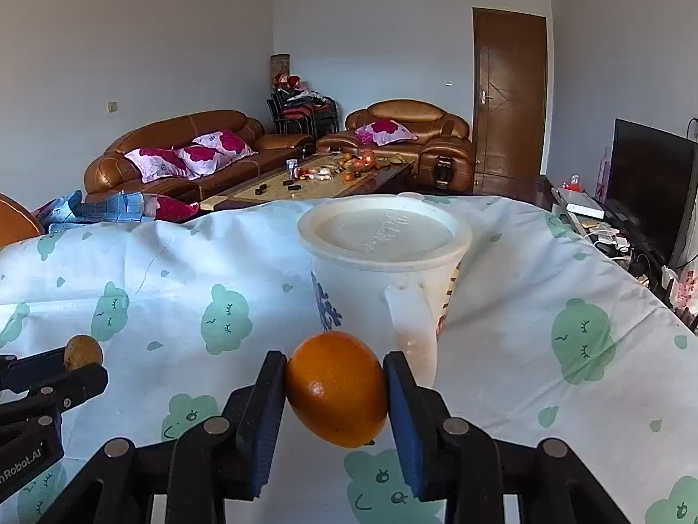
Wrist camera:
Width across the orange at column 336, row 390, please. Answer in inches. 1.2 inches
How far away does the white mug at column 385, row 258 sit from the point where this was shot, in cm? 15.6 centimeters
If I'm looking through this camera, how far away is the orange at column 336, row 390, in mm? 100 millimeters
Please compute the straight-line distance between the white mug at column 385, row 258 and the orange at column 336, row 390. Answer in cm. 7.4 centimeters
